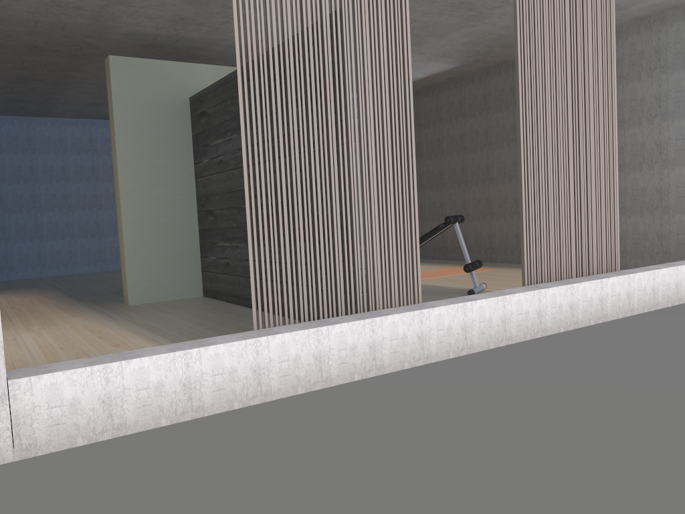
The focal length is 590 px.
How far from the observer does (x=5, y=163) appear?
32.8ft

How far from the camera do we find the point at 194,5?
535 cm

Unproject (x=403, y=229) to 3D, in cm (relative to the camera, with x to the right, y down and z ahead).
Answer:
(36, -17, 354)

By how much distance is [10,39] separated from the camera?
6.05 m

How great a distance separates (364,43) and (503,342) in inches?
77.2

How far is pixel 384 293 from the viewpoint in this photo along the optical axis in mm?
3424

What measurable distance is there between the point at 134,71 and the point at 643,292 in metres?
5.13

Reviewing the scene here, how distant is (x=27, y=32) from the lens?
230 inches

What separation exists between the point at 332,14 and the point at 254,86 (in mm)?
1927

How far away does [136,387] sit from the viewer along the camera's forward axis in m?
2.48

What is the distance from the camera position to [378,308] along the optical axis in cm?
340

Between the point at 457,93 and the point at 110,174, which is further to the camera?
the point at 110,174

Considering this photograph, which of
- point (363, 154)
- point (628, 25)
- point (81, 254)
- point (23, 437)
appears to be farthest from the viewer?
point (81, 254)

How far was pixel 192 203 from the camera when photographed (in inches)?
252

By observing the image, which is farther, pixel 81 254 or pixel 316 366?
pixel 81 254

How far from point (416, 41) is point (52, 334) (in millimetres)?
4954

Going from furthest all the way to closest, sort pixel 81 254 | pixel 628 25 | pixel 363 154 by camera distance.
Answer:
pixel 81 254 > pixel 628 25 > pixel 363 154

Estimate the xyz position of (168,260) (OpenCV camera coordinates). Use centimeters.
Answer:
(-184, 4, 628)

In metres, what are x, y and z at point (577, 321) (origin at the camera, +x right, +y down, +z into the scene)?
(1.61, 0.44, 4.07)

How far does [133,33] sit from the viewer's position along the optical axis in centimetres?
607

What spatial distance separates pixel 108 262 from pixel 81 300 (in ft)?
14.8

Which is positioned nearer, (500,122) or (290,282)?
(290,282)

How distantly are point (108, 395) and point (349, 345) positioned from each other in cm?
118
